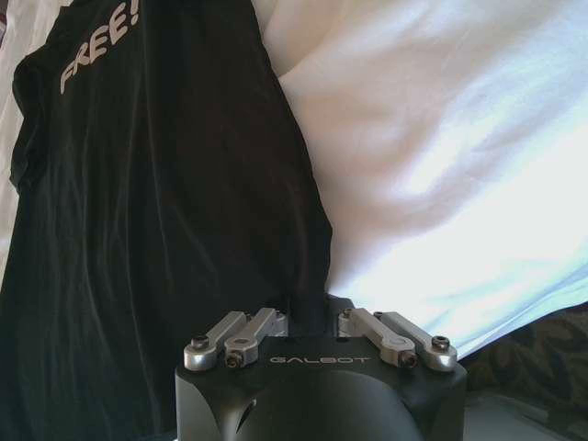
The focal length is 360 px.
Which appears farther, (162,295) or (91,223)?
(91,223)

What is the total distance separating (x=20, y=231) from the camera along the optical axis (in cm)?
45.7

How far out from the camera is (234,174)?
25.2 cm

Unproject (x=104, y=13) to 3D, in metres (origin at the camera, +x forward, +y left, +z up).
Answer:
(0.483, 0.252, 0.287)

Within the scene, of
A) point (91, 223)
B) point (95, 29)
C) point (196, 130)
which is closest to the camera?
point (196, 130)

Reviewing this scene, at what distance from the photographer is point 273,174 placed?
9.13 inches

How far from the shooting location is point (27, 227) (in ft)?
1.495

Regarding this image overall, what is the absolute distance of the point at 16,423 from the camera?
0.390m

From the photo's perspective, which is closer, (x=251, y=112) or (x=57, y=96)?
(x=251, y=112)

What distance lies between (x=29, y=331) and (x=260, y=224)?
353 millimetres

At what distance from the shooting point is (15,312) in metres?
0.437

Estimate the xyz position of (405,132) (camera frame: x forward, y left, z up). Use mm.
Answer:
(193, -63, 49)

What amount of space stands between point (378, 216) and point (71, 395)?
328 millimetres

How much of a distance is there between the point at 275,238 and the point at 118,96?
283 millimetres

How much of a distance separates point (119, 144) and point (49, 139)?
0.202 meters

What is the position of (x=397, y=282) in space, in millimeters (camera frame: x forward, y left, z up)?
(205, -62, -34)

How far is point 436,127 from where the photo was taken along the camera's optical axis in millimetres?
184

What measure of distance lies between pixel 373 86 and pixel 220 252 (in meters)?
0.139

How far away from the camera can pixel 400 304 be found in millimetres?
213

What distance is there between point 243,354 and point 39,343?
38.5 cm

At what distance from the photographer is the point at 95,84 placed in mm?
431

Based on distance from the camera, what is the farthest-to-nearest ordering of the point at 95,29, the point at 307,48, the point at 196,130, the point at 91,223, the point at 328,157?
the point at 95,29, the point at 91,223, the point at 196,130, the point at 307,48, the point at 328,157
